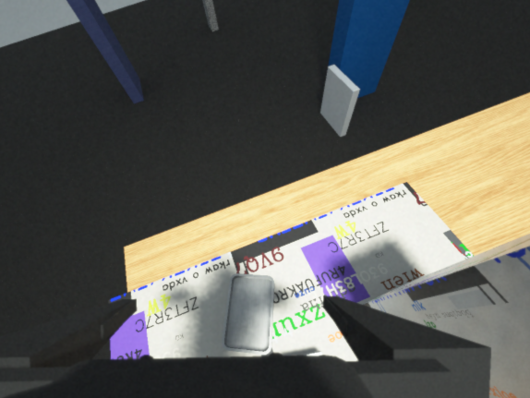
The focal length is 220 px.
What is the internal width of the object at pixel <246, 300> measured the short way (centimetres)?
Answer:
5.9 cm
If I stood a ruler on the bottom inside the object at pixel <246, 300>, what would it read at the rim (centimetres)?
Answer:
1.2 cm
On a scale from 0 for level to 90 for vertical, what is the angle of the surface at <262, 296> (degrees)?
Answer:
0 deg
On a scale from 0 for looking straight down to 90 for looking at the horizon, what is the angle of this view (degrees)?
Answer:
33 deg
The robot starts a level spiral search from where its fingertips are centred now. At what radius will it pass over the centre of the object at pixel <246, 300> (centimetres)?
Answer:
2.1 cm
